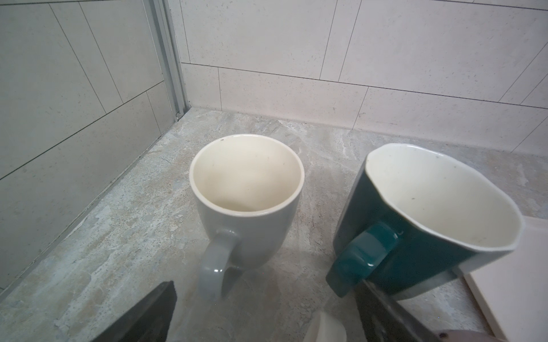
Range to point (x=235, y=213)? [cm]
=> 10.9 cm
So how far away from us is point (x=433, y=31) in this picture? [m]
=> 0.315 m
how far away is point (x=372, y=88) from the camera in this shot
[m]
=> 0.381 m
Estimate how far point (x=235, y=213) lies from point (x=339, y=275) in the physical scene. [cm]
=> 6.7 cm
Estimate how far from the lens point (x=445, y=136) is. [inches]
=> 16.3 in
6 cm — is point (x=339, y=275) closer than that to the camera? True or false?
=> false
